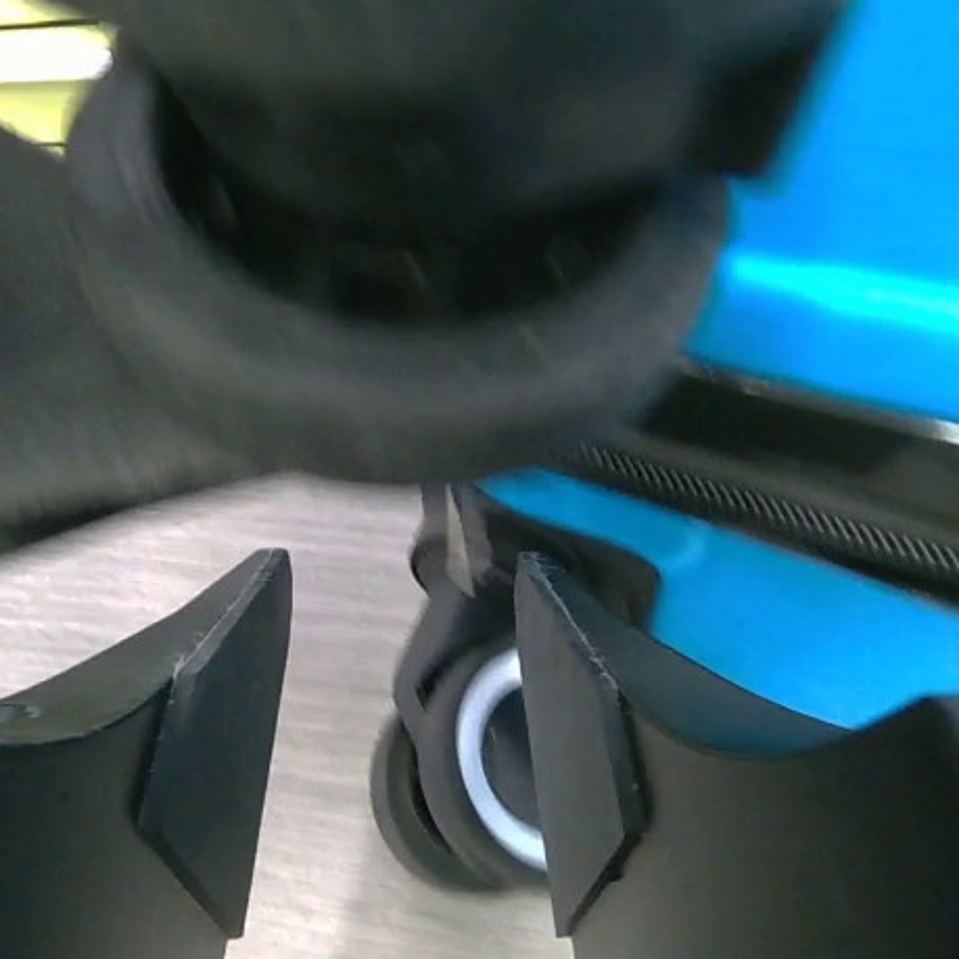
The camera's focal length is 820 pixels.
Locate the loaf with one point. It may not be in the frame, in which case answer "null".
null

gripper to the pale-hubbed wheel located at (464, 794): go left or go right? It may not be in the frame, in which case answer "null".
Right.

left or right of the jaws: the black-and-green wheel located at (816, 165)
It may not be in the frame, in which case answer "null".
null

